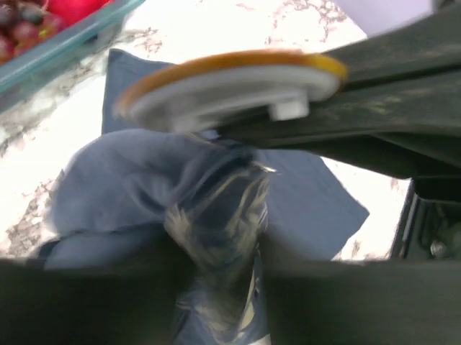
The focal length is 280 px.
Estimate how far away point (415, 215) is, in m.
0.482
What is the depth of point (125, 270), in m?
0.067
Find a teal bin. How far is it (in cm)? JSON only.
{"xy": [24, 75], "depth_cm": 22.3}
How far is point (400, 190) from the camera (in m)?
0.487
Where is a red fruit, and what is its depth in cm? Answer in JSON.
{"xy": [24, 31], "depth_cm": 23.8}
